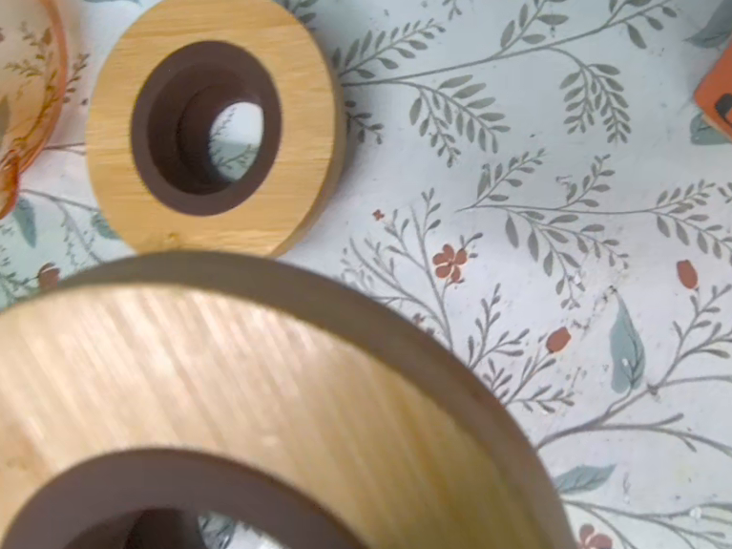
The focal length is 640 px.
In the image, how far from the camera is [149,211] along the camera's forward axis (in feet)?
0.822

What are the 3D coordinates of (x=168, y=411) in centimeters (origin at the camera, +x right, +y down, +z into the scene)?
(-2.2, 1.4, 8.1)

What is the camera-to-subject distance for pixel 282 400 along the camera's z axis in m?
0.076

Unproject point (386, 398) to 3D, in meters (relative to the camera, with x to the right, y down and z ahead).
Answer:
(0.003, 0.013, 0.073)

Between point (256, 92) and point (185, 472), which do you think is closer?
point (185, 472)

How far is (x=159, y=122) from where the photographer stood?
0.832 feet

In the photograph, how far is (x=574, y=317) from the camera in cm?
22.4

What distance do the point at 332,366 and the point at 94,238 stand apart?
0.245 metres

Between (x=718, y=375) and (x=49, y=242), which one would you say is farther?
(x=49, y=242)

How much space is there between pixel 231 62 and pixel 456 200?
0.094 m

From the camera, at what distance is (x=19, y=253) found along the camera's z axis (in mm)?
306

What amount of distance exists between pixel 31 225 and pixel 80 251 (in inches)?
1.05

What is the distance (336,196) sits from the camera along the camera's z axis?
0.835 feet

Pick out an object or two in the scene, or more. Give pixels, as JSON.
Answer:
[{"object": "wooden ring", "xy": [186, 376]}]

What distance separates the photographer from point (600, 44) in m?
0.220

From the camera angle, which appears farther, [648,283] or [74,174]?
[74,174]

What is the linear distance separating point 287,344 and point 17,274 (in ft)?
0.881

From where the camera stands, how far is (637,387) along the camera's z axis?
8.55 inches
